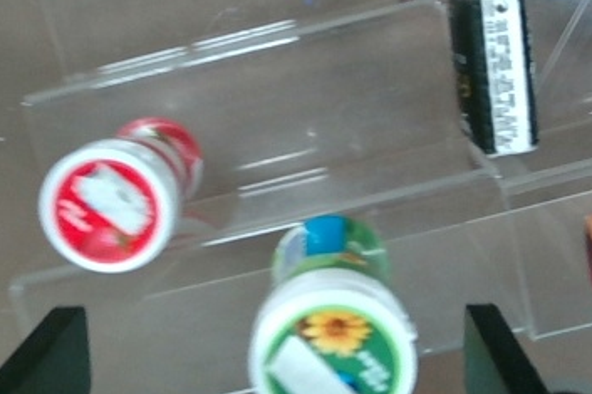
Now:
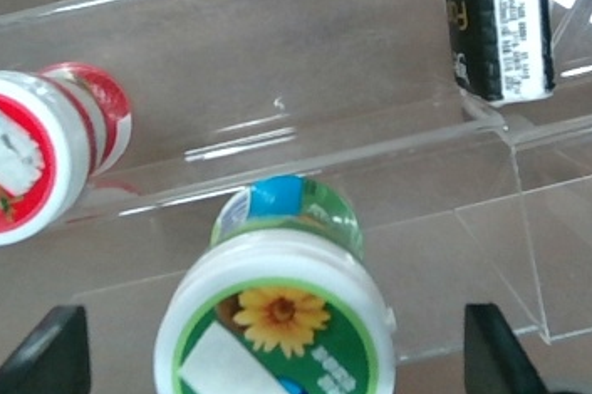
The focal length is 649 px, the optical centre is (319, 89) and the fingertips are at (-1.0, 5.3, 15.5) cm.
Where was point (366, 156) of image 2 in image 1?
[391, 198]
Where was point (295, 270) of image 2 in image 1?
[345, 299]
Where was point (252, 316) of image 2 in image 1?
[316, 330]
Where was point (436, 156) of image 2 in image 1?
[445, 198]
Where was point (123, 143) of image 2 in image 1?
[196, 181]
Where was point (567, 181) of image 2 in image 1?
[553, 201]
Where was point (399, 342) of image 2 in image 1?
[419, 342]
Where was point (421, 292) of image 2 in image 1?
[435, 301]
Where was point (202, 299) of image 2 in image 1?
[282, 319]
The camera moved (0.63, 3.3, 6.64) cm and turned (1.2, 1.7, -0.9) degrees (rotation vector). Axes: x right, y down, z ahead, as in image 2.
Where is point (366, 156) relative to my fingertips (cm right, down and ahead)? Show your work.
Match in image 1: (391, 198)
Lens distortion: small
Without the rotation = (391, 198) rotated by (-1.2, -1.7, 0.9) degrees = (370, 213)
Parallax in y = 213 - 156 = 57 px
Pixels from centre = 213 - 89 = 124 px
Depth = (focal length * move down - pixels from centre * move ahead) / parallax = (649 * 3.3 - 124 * 6.64) / 57 = (2141.7 - 823.36) / 57 = 1318.34 / 57 = 23.1 cm
Right of the camera = (x - centre x) * depth / focal length = (366 - 319) * 23.1 / 649 = 1.7 cm
Down from the camera = (y - centre y) * depth / focal length = (156 - 89) * 23.1 / 649 = 2.4 cm
Offset = (right, down, depth) - fingertips = (1.7, 2.4, 23.1) - (-1.0, 5.3, 15.5) = (2.7, -2.9, 7.6) cm
Between the fingers? no
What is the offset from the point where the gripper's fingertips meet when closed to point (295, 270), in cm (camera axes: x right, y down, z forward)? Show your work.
Match in image 1: (345, 299)
Lens distortion: small
Without the rotation = (345, 299) rotated by (-1.2, -1.7, 0.9) degrees = (322, 314)
Parallax in y = 314 - 270 = 44 px
Pixels from centre = 314 - 89 = 225 px
Depth = (focal length * move down - pixels from centre * move ahead) / parallax = (649 * 3.3 - 225 * 6.64) / 44 = (2141.7 - 1494) / 44 = 647.7 / 44 = 14.7 cm
Right of the camera = (x - centre x) * depth / focal length = (295 - 319) * 14.7 / 649 = -0.5 cm
Down from the camera = (y - centre y) * depth / focal length = (270 - 89) * 14.7 / 649 = 4.1 cm
Offset = (right, down, depth) - fingertips = (-0.5, 4.1, 14.7) - (-1.0, 5.3, 15.5) = (0.5, -1.2, -0.8) cm
Between the fingers? maybe
